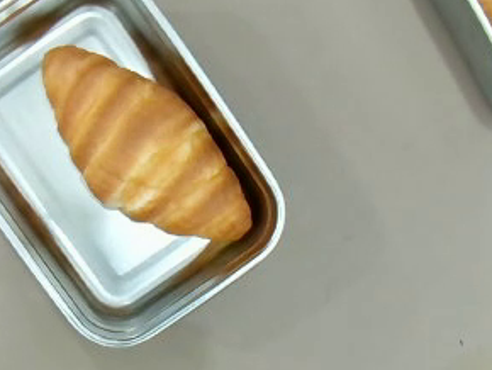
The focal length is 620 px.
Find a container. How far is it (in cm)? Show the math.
Position in the image: (121, 279)
Endpoints: (0, 4), (205, 300)
Apparent size = sqrt((205 - 0)^2 + (300 - 4)^2) = 360 px
Physical size: about 19.1 cm
Distance from the camera = focal length * physical size / apparent size = 620 * 19.1 / 360 = 32.9 cm
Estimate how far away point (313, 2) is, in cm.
34.9
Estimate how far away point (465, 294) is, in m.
0.380
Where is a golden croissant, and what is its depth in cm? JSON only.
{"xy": [141, 146], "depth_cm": 31.0}
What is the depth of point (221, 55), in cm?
35.1
